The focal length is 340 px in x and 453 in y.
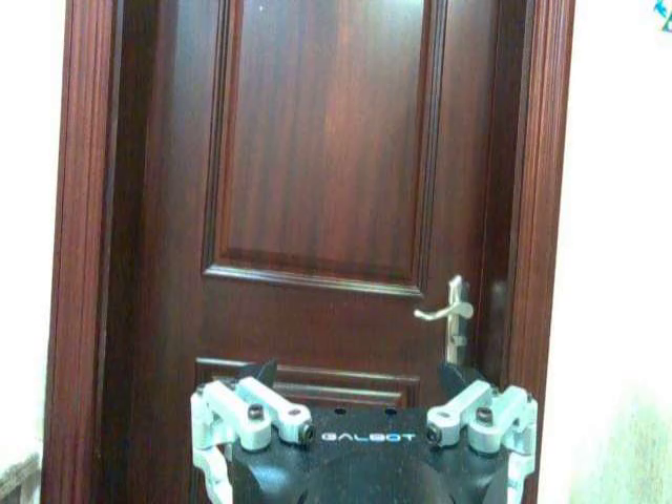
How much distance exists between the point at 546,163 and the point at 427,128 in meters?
0.222

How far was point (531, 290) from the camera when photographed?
1.957 feet

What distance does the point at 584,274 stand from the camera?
633mm

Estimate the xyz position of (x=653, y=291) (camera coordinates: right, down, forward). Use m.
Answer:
(0.585, 0.060, 0.642)

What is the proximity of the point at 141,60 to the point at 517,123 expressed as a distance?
2.259 feet

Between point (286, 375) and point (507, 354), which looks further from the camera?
point (286, 375)

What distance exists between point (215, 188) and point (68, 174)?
227 millimetres

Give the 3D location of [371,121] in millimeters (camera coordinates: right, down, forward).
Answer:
(61, -195, 696)

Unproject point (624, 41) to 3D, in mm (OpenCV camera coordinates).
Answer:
(524, -287, 638)

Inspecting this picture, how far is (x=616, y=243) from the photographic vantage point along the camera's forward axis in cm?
63.7

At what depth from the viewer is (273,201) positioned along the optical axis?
68.0cm

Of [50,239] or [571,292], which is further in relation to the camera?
[571,292]

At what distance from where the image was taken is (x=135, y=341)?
0.649m

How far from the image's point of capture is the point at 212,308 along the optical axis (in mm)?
667

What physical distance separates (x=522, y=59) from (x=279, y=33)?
46.2cm

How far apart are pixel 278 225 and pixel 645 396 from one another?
0.736m

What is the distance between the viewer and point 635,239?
2.098 ft

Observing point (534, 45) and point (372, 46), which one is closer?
point (534, 45)

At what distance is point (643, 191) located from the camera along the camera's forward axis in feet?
2.102

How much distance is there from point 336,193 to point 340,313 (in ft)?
0.590

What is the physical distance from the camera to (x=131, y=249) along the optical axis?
622mm
